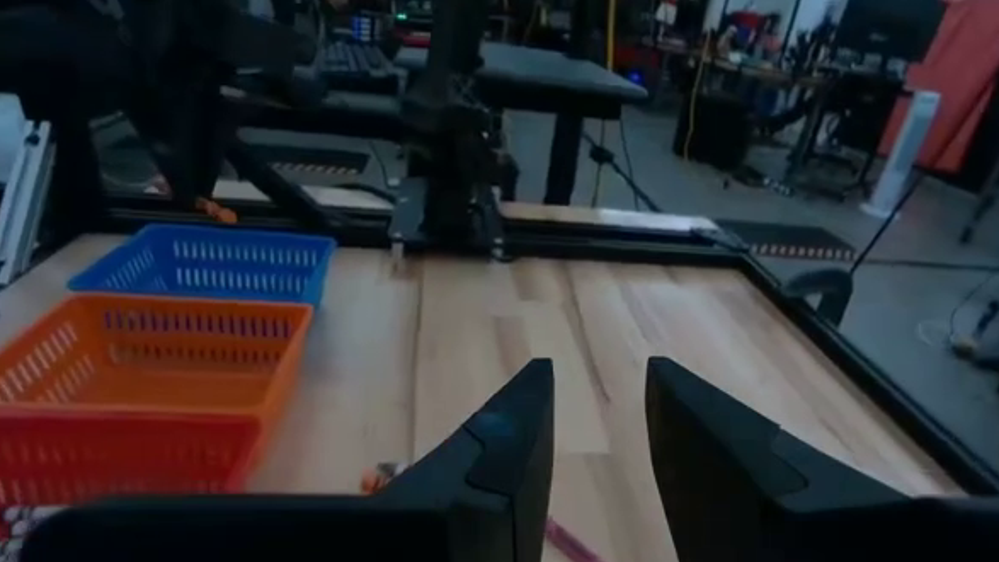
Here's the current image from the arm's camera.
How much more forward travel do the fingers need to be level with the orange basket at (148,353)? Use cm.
about 24.1 cm
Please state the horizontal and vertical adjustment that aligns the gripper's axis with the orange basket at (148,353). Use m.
left by 0.283 m / down by 0.121 m
